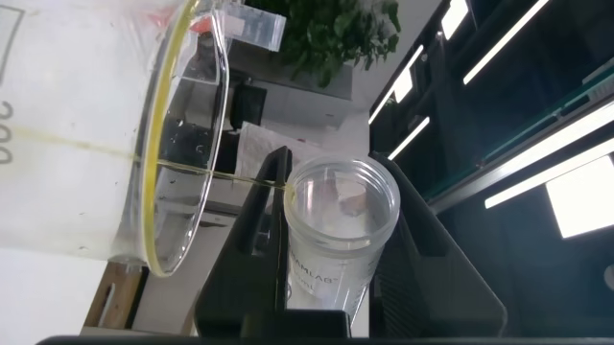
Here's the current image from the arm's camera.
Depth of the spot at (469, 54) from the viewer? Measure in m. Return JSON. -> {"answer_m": 3.89}
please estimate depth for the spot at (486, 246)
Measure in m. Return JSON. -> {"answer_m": 3.37}
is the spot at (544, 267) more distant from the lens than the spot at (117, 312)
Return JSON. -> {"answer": true}
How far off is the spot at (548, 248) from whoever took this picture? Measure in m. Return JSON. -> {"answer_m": 2.72}
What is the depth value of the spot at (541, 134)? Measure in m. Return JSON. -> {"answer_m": 2.40}
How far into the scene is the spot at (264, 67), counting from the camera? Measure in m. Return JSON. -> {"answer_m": 3.22}
